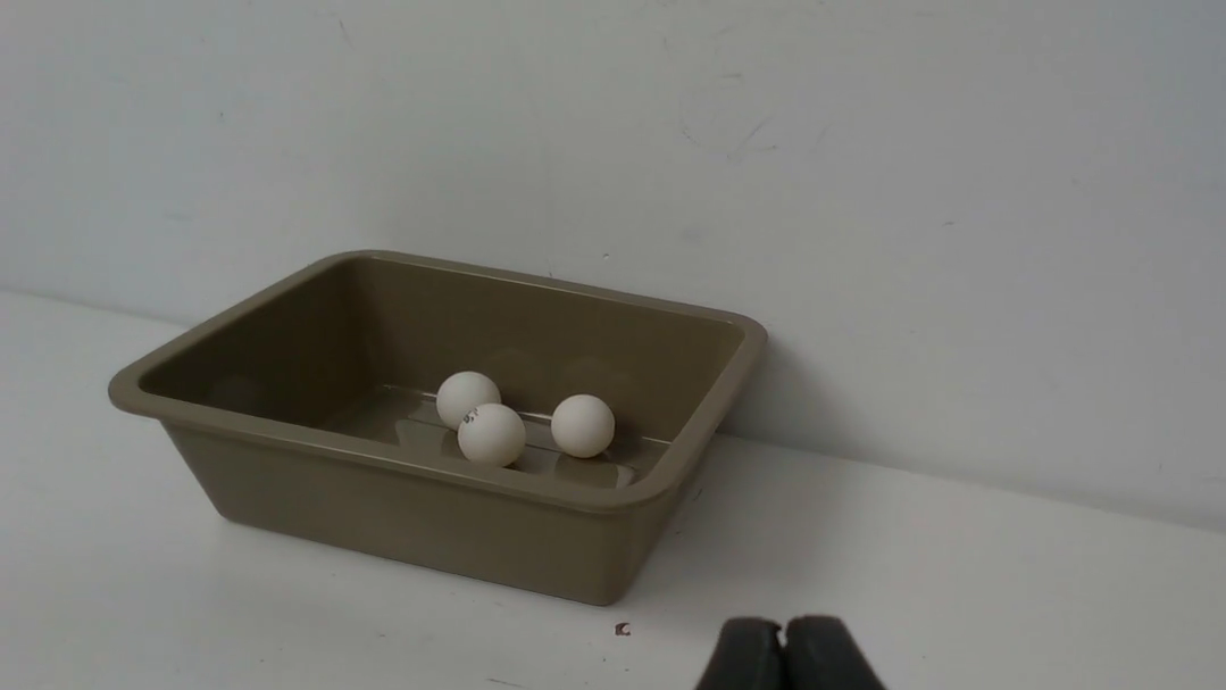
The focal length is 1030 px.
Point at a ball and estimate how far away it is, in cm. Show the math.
Pixel: (583, 422)
Edges: (551, 426), (614, 426)
Apparent size = 614 − 551 = 63 px
Actual size ≈ 3.9 cm
Distance from the camera = focal length × actual size ÷ apparent size = 1030 × 3.9 ÷ 63 = 63.8 cm
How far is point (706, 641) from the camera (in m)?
0.53
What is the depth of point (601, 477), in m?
0.65
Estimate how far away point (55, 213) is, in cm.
77.9
